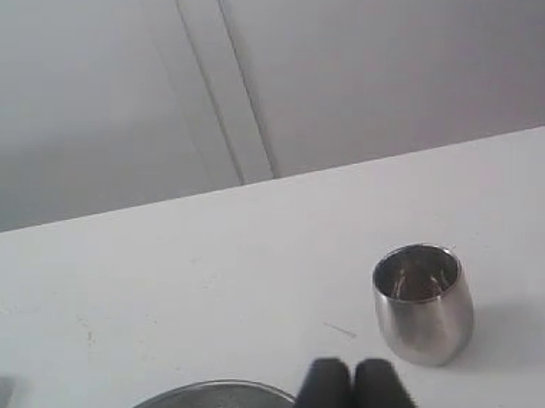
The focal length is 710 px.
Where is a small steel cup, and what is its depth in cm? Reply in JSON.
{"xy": [424, 312], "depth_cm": 50.9}
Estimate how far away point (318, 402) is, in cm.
10.2
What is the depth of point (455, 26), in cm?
112.5
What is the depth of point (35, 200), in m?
1.326
